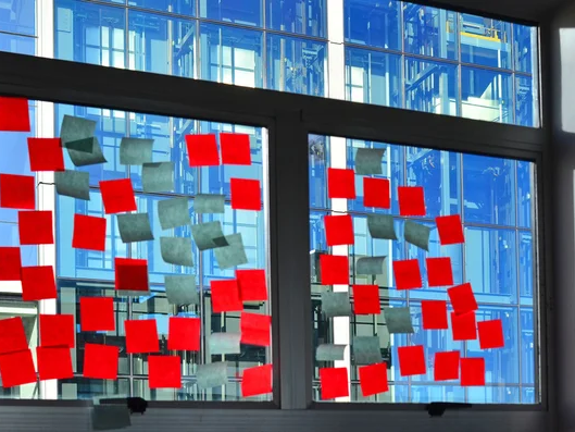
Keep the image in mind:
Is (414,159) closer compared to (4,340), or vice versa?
(4,340)

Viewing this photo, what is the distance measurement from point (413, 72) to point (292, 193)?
0.61m

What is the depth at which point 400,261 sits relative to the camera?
9.56 feet

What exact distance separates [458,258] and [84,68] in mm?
1292

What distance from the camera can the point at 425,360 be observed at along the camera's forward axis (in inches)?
115

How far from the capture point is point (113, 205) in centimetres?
256

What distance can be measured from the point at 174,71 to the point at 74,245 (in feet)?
1.91

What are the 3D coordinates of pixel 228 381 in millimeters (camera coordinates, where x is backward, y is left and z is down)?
(-2630, 162, 456)

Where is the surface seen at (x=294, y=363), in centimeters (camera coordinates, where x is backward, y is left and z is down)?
(-270, -2, 42)

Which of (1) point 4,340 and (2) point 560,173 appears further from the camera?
(2) point 560,173

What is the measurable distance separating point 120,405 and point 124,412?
0.08 ft

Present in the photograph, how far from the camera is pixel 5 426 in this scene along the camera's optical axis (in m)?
2.34

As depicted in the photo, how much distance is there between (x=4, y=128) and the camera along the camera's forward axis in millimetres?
2453

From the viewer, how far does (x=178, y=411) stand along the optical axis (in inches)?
99.8

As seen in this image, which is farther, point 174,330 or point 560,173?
point 560,173

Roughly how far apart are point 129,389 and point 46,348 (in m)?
0.25

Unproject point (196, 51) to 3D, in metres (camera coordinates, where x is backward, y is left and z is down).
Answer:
(-2.75, 0.26, -0.47)

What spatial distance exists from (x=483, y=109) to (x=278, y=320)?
1024mm

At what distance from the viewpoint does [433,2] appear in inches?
121

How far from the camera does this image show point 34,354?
2.41 meters

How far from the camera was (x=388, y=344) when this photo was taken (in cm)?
287
